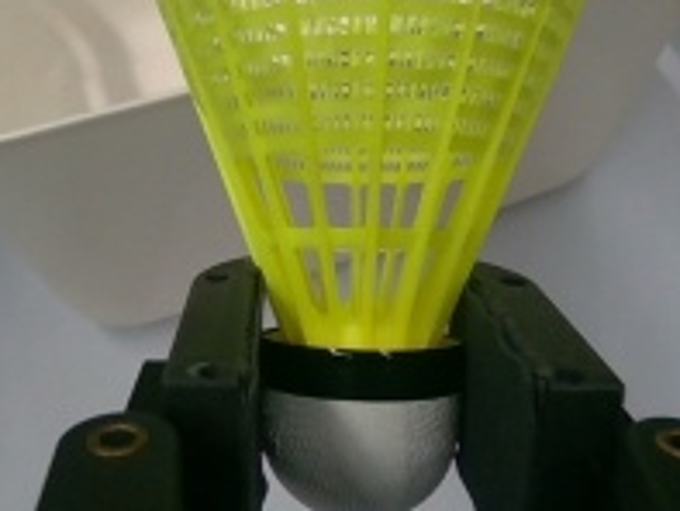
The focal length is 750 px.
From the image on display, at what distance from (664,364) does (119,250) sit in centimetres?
21.5

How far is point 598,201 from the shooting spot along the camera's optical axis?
339 millimetres

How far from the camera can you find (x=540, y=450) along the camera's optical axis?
0.239 ft

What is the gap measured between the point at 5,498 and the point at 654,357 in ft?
0.853

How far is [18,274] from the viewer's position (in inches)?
12.62

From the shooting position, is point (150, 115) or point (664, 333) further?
point (664, 333)

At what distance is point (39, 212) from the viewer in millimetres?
206

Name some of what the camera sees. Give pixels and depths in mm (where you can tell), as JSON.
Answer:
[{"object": "bin", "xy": [53, 174], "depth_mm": 191}, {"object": "yellow plastic shuttlecock", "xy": [381, 91]}]

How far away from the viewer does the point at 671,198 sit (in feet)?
1.115

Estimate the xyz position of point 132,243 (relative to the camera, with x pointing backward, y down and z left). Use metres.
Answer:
(-0.237, -0.004, 0.067)

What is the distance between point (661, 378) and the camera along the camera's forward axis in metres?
0.303

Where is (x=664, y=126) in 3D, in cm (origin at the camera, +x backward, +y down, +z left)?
(-35.7, -5.9, -14.8)

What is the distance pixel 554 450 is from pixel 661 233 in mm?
286

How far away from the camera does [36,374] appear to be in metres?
0.300

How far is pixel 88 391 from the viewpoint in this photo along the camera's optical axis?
297 millimetres

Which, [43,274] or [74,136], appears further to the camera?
[43,274]

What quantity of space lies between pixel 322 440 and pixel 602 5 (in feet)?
0.571

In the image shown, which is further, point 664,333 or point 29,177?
point 664,333
